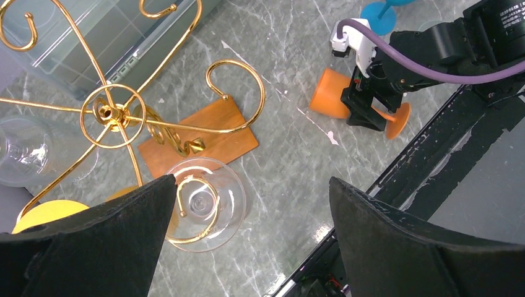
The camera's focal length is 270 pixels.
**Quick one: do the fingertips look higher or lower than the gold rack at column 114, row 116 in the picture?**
The fingertips are lower in the picture.

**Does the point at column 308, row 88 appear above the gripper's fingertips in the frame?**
Yes.

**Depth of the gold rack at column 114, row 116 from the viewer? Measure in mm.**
From the viewpoint of this photo, the gold rack is 221 mm away.

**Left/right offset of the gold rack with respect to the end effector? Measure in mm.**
Centering the tool tip on the gold rack calls for a sideways translation of 118 mm to the left.

